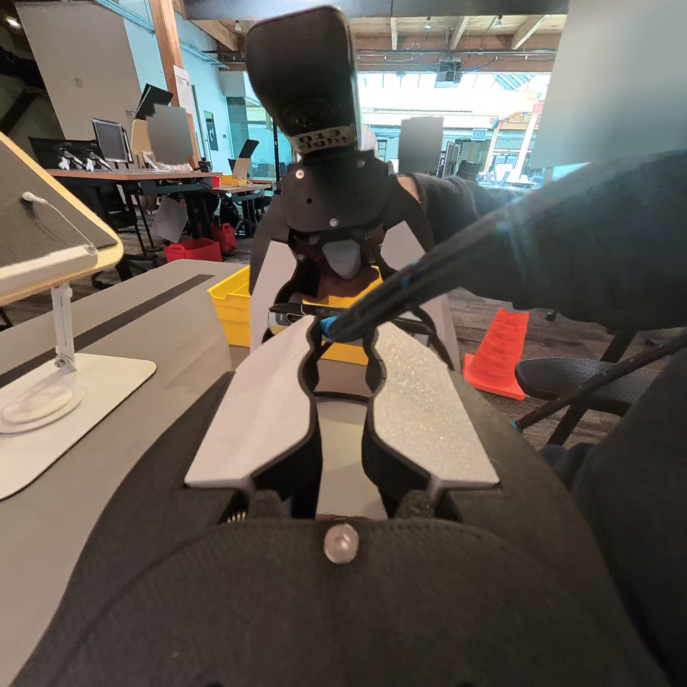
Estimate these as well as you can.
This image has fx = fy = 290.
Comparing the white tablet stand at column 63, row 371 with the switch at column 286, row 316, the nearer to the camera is the switch.
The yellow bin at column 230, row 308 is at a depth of 452 mm.
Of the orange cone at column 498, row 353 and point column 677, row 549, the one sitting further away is the orange cone at column 498, row 353.
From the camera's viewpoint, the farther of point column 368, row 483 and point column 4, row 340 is point column 4, row 340.
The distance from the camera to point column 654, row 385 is 222 mm.
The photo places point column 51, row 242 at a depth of 331 mm.
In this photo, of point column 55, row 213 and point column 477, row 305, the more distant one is point column 477, row 305.
